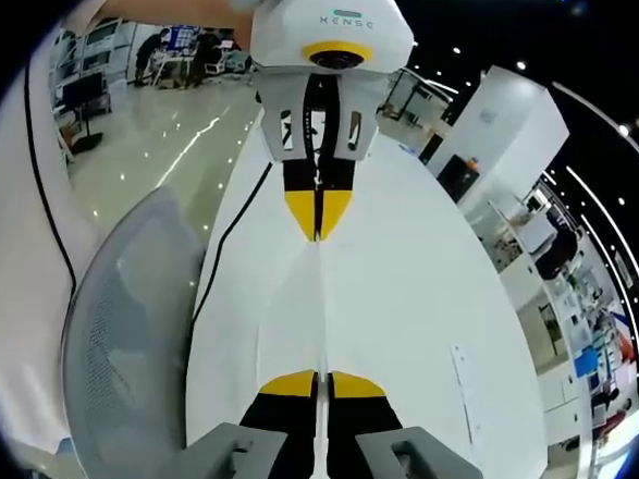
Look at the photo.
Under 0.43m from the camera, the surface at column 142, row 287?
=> Yes.
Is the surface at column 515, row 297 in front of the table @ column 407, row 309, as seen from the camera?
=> No.
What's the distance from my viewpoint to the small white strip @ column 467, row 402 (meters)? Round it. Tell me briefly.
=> The small white strip @ column 467, row 402 sits about 0.36m away.
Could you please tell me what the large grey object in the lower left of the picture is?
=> It appears to be the curved backrest of a chair with a mesh-like panel.
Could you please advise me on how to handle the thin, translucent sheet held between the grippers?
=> Hold it gently by its edges and keep it lightly taut so that it doesn't crease or tear.
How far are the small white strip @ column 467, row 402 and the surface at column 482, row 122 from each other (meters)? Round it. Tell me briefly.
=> Best guess: 3.14m.
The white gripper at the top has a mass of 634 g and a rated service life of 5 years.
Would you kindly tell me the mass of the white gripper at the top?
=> The white gripper at the top has a mass of 634 g.
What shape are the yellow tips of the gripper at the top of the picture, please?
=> They taper downward to a point, together forming a triangle-like wedge.
